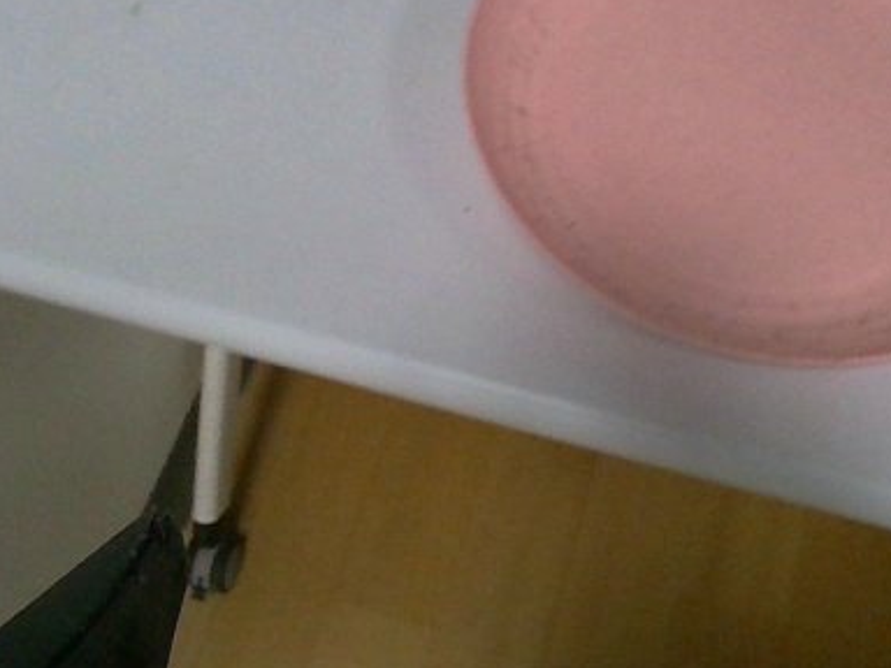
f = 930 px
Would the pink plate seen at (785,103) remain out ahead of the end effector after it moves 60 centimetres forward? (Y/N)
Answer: N
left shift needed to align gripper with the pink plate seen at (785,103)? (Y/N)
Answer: N
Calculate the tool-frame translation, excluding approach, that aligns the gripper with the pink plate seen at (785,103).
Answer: 11.8 centimetres right, then 3.5 centimetres down
